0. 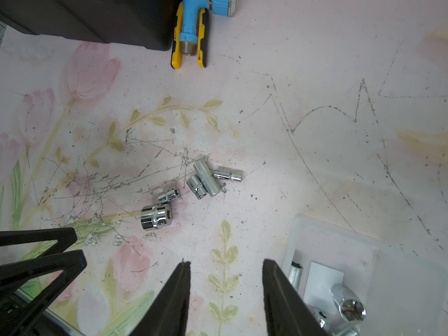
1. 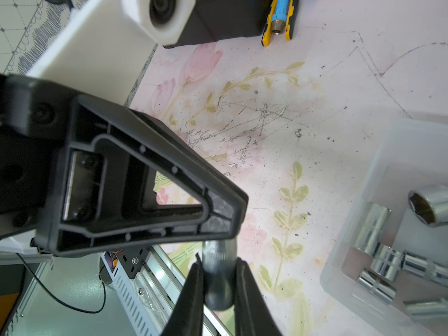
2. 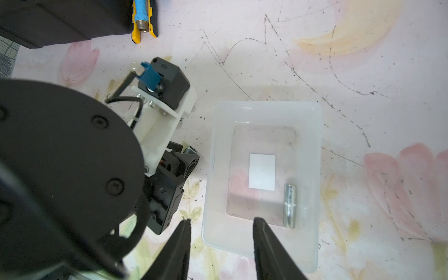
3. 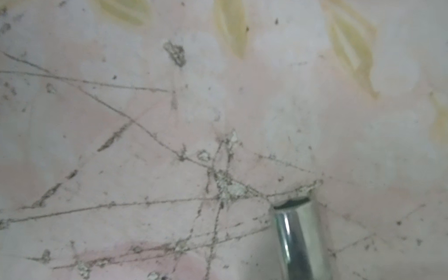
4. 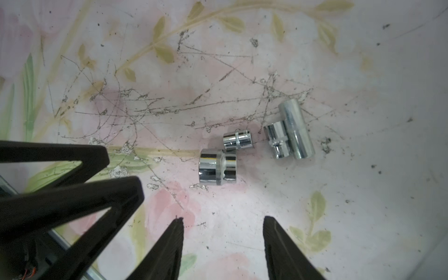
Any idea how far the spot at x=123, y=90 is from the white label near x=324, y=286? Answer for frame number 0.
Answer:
38.3 cm
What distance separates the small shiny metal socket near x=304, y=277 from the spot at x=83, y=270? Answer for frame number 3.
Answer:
9.3 cm
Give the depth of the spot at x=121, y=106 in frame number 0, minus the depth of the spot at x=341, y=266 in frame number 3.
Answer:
20.6 cm
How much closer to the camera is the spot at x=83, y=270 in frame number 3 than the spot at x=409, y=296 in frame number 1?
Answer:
4.8 cm
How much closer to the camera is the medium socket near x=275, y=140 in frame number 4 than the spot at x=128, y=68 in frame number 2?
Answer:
18.6 cm
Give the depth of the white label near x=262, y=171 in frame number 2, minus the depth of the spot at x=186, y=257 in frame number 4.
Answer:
5.7 cm
